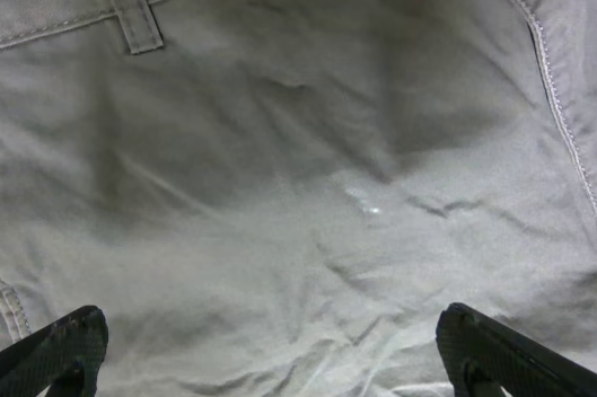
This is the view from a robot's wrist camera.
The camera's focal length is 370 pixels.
**Question:** I need to line up with the grey cloth @ (307, 175). How far sideways? [m]
**Answer:** right by 0.014 meters

**Question:** Is the grey cloth @ (307, 175) still farther away than 0.05 meters along the line the tool tip is pointing?
**Answer:** yes

**Question:** how much up/down does the arm need to go, in the tool frame, to face the grey cloth @ (307, 175) straight on
[m]
**Answer:** up by 0.013 meters

